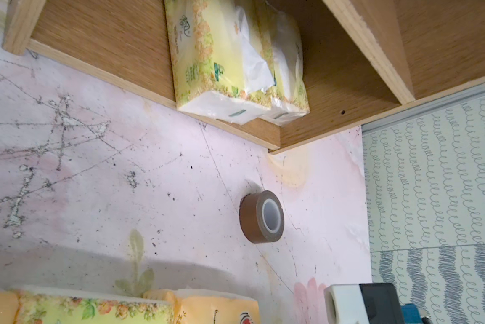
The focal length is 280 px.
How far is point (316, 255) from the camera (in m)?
0.442
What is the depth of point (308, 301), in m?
0.404
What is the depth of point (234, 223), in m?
0.324
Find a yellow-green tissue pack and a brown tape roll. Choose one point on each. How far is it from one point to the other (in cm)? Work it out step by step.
Yellow-green tissue pack: pixel (221, 70), depth ≈ 24.5 cm
Brown tape roll: pixel (261, 213), depth ≈ 31.9 cm
Difference across the image ≈ 13.0 cm
Depth difference = 31.9 − 24.5 = 7.4 cm
Distance = √(difference across the image² + depth difference²) = √(13.0² + 7.4²) = 15.0 cm
